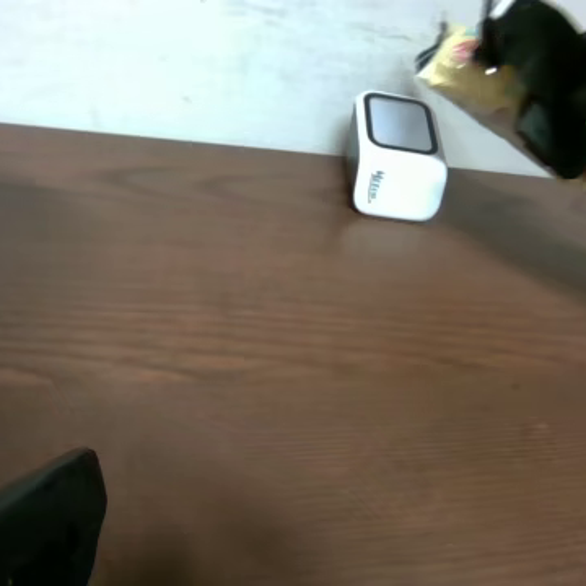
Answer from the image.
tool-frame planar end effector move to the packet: 3.5 inches right and 1.4 inches up
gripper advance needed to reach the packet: 14.3 inches
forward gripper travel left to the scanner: 16.7 inches
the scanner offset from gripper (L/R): 1.6 inches right
